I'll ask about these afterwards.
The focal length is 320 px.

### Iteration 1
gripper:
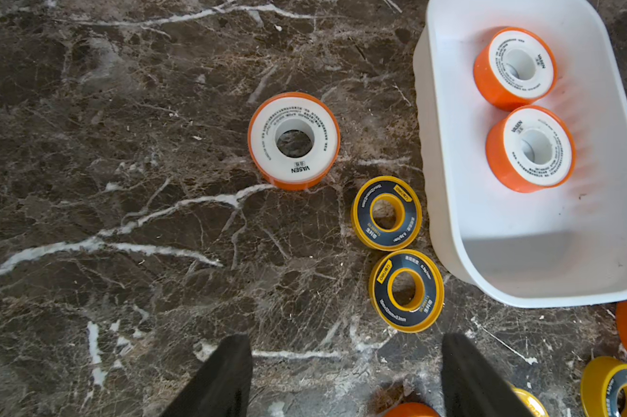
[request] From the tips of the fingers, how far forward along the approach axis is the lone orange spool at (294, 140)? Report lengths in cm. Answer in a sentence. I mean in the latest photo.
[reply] Measured along the approach axis, the fingertips are short of the lone orange spool at (294, 140) by 19.2 cm.

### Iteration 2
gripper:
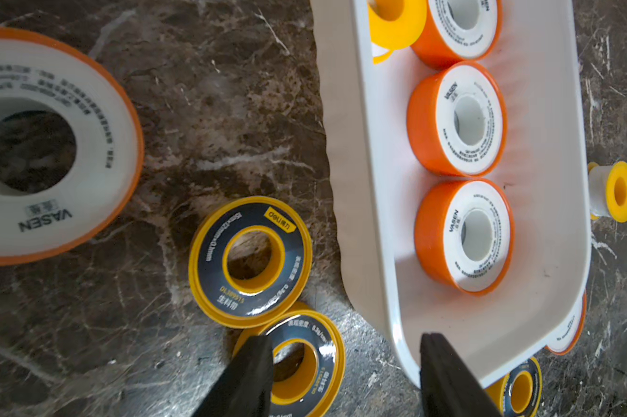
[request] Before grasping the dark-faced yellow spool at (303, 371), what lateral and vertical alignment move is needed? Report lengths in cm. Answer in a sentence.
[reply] Aligning the claw with the dark-faced yellow spool at (303, 371) in the gripper's own frame takes 2.1 cm left and 7.8 cm down.
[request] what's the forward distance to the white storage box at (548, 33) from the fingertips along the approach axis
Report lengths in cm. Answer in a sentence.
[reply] The approach depth from the fingertips to the white storage box at (548, 33) is about 15.6 cm.
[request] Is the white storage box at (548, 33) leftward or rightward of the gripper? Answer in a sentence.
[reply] Compared with the jaws, the white storage box at (548, 33) is off to the right.

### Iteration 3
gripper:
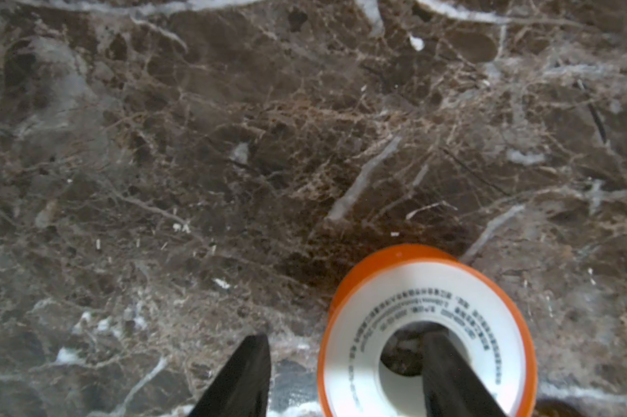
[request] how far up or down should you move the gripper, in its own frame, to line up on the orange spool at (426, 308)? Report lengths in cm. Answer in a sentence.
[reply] From the hand camera's perspective, the orange spool at (426, 308) is offset from the gripper centerline by 0.1 cm up.
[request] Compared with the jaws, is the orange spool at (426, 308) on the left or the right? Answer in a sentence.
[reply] To bring the tool in line with the orange spool at (426, 308), nudge it right.
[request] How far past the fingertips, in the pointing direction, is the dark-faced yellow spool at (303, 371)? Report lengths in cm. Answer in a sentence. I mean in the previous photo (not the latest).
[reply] The axial distance from the jaws to the dark-faced yellow spool at (303, 371) is 4.3 cm.
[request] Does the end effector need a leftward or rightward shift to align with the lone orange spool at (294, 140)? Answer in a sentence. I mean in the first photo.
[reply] In the photo, the lone orange spool at (294, 140) is found to the left of the gripper.
